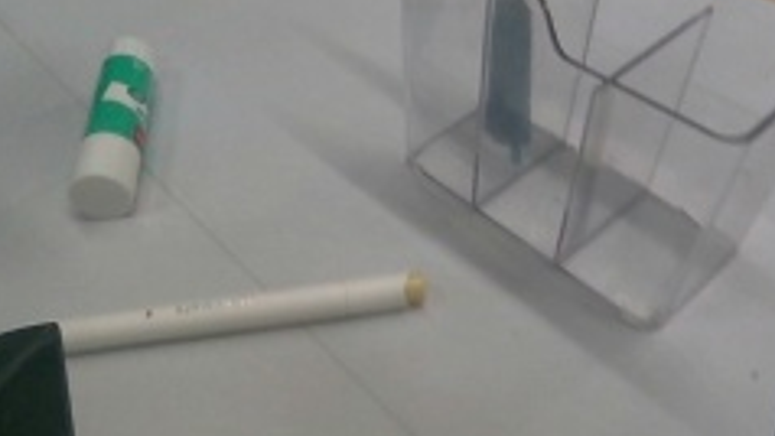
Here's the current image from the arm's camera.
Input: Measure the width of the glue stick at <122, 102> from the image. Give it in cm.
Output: 2.5 cm.
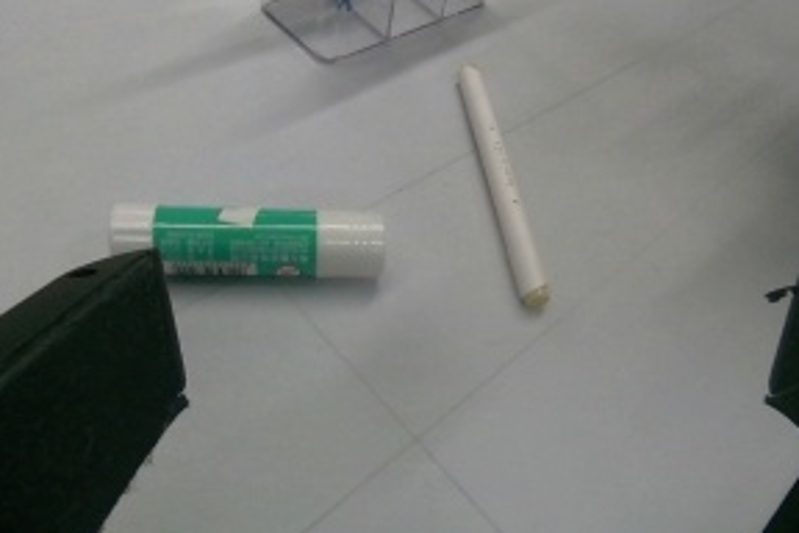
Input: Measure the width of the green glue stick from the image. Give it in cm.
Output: 2.4 cm.
